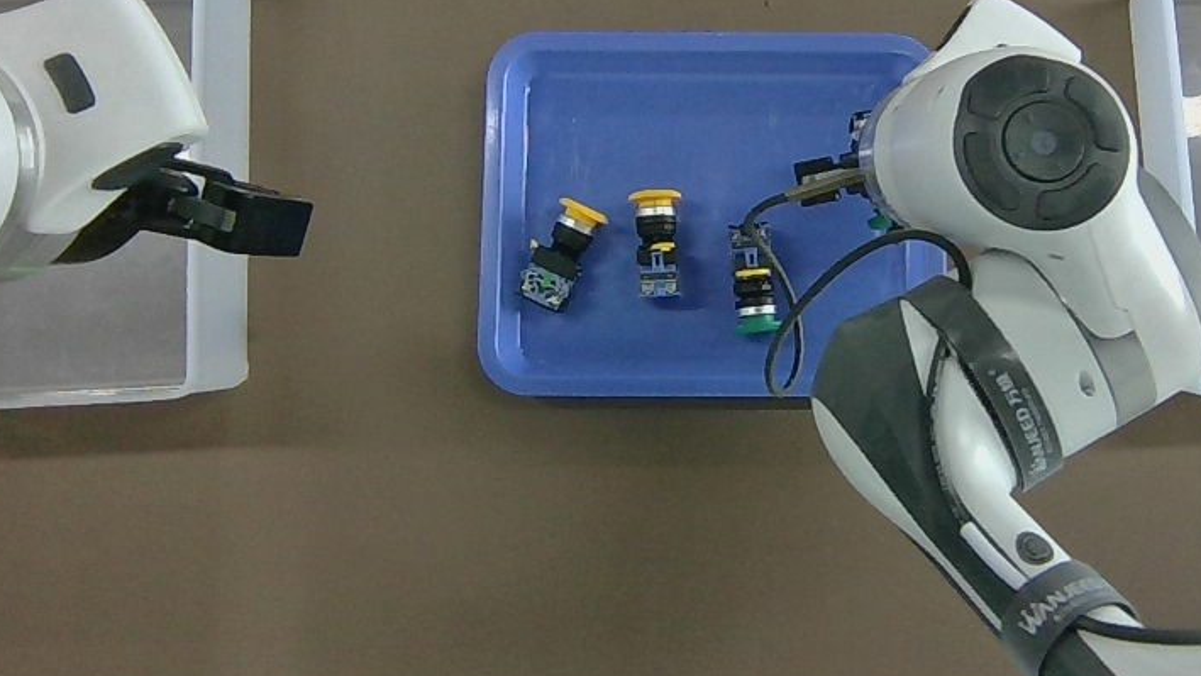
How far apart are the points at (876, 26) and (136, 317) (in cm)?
59.4
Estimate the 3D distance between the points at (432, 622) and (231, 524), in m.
0.162
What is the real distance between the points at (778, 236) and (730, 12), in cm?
18.0
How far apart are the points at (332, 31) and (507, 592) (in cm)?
44.4
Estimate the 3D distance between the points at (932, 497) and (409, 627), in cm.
52.2
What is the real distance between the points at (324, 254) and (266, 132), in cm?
10.4
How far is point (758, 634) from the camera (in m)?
0.844
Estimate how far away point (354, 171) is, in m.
0.885
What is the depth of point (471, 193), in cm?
87.7
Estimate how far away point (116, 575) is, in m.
0.828
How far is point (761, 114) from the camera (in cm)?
89.3
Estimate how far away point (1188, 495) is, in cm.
85.6
